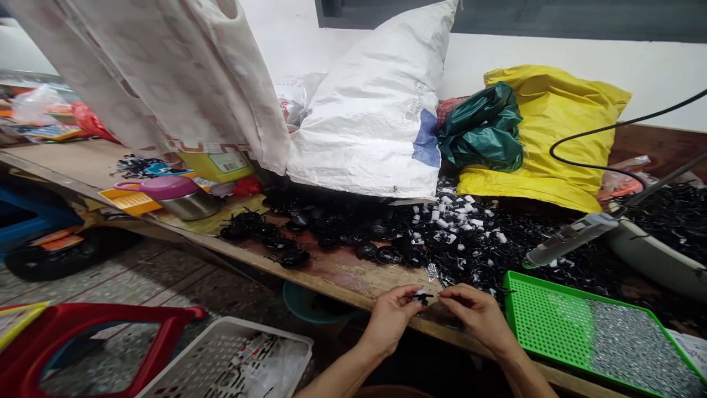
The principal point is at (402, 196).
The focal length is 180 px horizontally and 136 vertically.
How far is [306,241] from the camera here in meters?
0.402

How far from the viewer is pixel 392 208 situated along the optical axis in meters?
0.442

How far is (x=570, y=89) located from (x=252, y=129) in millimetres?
752

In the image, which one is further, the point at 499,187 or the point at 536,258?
the point at 499,187

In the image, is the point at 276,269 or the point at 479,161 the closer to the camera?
the point at 276,269

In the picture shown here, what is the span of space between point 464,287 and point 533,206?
13.69 inches

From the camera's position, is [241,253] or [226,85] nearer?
[226,85]

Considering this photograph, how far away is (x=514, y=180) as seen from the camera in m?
0.452

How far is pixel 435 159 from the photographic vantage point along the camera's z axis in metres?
0.481

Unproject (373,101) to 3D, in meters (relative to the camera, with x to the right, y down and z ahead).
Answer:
(-0.073, -0.316, 0.441)

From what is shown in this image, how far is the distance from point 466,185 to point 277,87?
873 millimetres

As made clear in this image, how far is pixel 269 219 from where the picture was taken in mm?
437

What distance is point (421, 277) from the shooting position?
36.2 cm

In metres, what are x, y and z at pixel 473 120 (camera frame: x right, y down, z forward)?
(0.193, -0.273, 0.474)

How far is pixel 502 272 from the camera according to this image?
1.168 ft

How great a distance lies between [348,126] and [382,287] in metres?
0.482

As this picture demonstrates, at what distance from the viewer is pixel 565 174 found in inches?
19.68

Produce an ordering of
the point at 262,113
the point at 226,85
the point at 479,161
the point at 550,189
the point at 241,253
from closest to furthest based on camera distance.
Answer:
1. the point at 226,85
2. the point at 262,113
3. the point at 241,253
4. the point at 550,189
5. the point at 479,161

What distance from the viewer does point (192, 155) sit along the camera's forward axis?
1.152 feet

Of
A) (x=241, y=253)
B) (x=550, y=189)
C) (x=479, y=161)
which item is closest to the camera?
(x=241, y=253)

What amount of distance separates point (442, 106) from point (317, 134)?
1.322 feet

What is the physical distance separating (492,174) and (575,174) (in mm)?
235

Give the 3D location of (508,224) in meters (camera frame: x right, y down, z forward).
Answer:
(0.273, 0.095, 0.451)
